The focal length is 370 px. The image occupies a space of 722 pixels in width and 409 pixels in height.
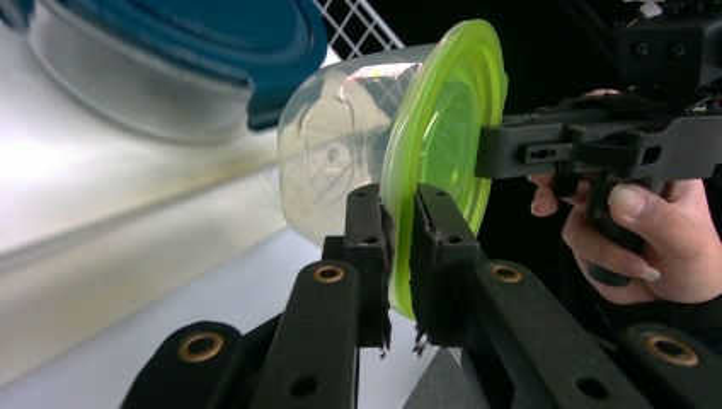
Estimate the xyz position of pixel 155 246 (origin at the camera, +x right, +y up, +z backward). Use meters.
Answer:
(-0.191, -0.039, -0.343)

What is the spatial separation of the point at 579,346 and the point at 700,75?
0.186 m

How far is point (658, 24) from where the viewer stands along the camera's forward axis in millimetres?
172

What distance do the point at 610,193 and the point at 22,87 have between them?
49.6 centimetres

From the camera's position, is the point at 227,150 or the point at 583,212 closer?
the point at 583,212

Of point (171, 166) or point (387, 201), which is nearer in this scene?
point (387, 201)

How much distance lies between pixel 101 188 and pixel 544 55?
1.036 meters

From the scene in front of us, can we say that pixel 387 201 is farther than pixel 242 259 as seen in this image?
No

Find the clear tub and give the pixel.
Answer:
(341,145)

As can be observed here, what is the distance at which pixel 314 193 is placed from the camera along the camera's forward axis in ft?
0.548

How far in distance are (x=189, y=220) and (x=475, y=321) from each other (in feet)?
1.184

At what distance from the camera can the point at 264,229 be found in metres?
0.426

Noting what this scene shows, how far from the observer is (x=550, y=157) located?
0.555 feet

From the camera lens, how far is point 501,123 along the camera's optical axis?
17.9cm

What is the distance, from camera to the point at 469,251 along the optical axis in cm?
7.6

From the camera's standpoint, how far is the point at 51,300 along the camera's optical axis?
0.278 m

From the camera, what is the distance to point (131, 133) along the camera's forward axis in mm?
391

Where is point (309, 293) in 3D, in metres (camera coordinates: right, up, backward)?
(-0.009, -0.016, -0.066)
